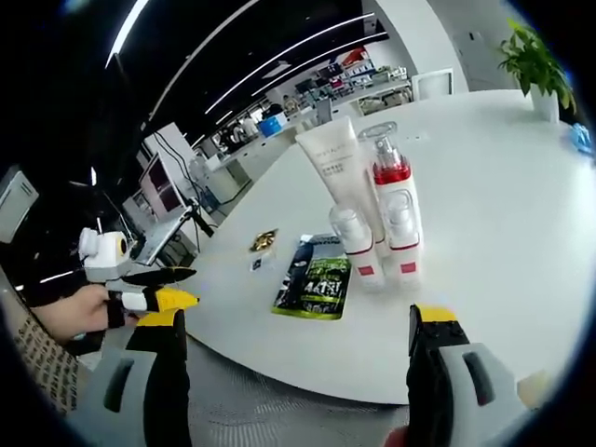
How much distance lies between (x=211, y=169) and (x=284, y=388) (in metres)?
3.754

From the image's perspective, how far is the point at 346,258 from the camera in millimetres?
279

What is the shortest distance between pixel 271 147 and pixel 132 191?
3921 mm

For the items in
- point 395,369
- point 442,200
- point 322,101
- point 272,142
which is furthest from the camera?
point 272,142

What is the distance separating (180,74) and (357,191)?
3.555 m

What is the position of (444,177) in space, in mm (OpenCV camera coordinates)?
(281, -86, 285)

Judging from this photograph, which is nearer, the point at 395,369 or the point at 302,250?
the point at 395,369

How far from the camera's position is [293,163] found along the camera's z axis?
831 mm

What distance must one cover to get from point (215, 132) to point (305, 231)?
5.577m

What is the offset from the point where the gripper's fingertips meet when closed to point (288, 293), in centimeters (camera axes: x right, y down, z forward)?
(-2.3, 5.3, 15.7)

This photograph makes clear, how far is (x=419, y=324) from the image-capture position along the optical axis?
75 millimetres

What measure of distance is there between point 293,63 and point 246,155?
342.0 centimetres

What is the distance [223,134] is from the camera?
4.668 metres

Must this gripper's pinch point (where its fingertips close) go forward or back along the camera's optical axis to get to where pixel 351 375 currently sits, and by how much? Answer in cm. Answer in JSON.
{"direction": "forward", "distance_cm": 2.1}

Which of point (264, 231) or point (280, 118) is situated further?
point (280, 118)

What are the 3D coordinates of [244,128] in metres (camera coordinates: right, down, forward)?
(-1.122, -2.042, 3.810)

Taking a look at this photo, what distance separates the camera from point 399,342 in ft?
0.500

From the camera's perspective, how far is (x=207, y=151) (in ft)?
16.178

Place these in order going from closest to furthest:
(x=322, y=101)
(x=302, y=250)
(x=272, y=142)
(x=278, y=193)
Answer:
(x=302, y=250) < (x=278, y=193) < (x=322, y=101) < (x=272, y=142)

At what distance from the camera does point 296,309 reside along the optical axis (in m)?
0.255

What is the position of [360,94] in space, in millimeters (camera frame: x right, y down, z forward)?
(884, -1756, 2154)

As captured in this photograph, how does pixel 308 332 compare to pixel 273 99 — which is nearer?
pixel 308 332

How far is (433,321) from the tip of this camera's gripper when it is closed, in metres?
0.081

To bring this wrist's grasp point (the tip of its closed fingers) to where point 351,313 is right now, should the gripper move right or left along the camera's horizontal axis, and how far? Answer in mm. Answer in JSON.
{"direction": "right", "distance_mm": 55}

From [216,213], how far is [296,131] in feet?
6.884

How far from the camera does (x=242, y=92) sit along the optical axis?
4.456 metres

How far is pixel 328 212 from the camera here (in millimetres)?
403
